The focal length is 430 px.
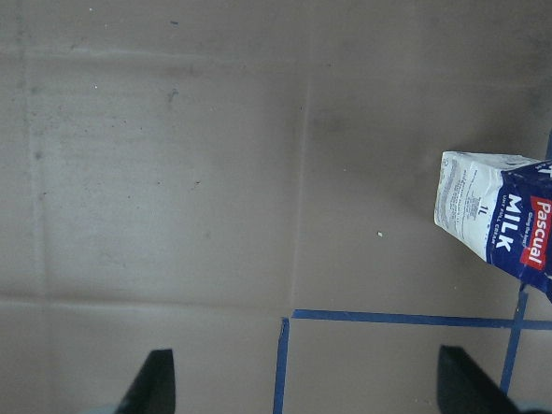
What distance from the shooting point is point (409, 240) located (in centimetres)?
42.4

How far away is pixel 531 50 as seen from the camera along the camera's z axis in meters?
0.384

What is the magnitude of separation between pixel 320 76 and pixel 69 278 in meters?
0.310

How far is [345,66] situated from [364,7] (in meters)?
0.051

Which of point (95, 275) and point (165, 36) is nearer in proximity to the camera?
point (165, 36)

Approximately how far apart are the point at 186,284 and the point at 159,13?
9.89 inches

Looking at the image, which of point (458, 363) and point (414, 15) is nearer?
point (458, 363)

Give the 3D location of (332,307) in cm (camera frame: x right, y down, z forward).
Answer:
(5.6, 10.2, 43.9)

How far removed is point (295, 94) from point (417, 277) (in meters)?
0.214

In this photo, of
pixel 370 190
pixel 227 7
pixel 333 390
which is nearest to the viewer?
pixel 227 7

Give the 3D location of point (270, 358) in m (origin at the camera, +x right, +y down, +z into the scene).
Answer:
(-0.006, 0.157, 0.452)

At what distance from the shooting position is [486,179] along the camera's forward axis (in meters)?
0.320

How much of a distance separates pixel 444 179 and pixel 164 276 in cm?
28.1

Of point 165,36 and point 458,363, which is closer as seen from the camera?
point 458,363

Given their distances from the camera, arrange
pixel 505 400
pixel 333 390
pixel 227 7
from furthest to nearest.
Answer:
pixel 333 390
pixel 227 7
pixel 505 400

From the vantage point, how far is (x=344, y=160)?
0.404 meters

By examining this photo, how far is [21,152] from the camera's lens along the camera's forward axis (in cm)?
39.6

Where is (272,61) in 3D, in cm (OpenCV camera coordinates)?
(-0.3, -12.9, 38.2)

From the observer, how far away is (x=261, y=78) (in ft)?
1.264

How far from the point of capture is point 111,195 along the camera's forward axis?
40.8 centimetres

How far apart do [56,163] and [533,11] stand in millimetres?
447

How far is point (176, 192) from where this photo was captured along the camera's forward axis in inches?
16.07

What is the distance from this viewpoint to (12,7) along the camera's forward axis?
14.44 inches
